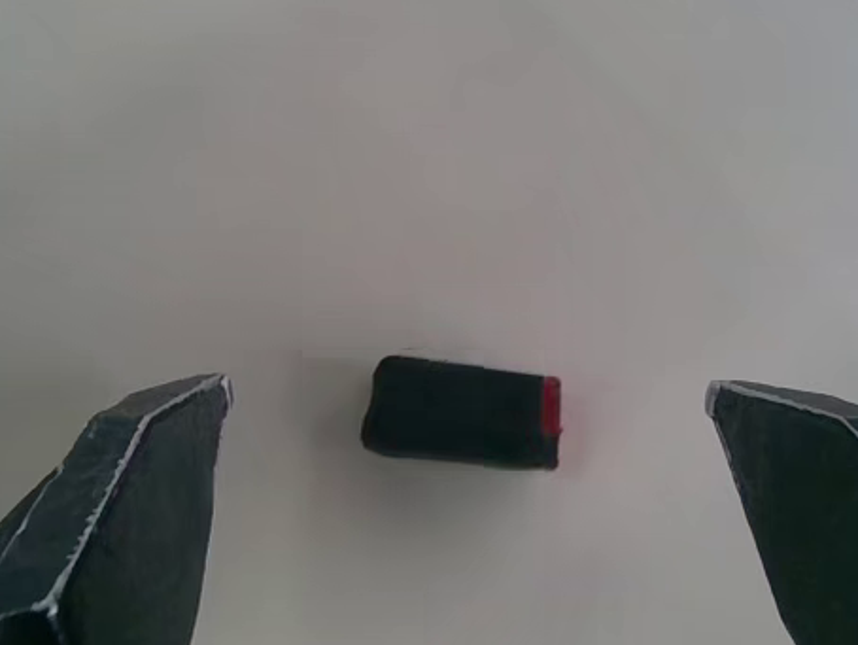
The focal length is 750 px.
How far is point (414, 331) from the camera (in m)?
0.14
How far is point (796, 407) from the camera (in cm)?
8.2
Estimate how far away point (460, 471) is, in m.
0.13
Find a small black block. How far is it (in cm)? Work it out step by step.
Pixel: (462, 413)
Opposite edges: (369, 403), (559, 424)
Span in the image = √((559 - 369)² + (424 - 403)²) = 191 px
Physical span ≈ 3.2 cm
Depth = focal length × physical span / span in the image = 750 × 3.2 / 191 = 12.6 cm
